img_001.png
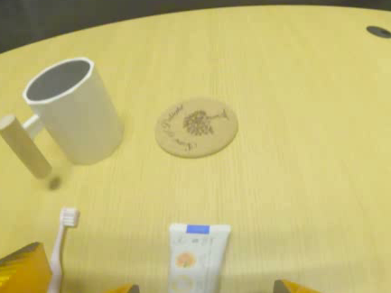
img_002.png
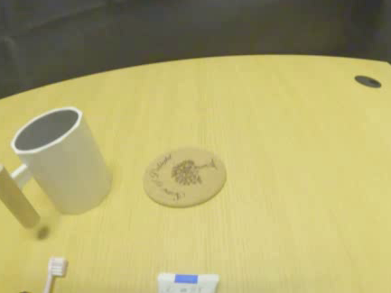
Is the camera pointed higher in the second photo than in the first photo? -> yes
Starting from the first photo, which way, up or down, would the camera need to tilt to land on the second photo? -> up
